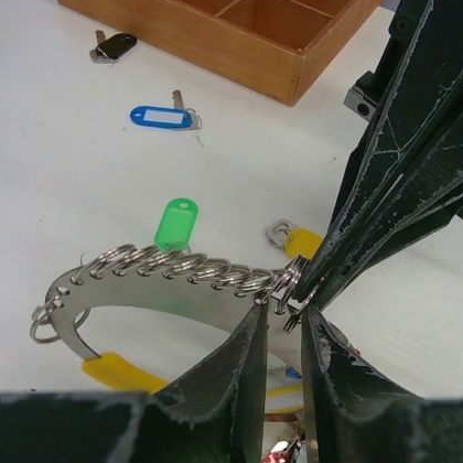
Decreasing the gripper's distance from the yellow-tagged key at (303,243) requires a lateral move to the right.
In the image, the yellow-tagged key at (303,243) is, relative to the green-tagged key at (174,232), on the right.
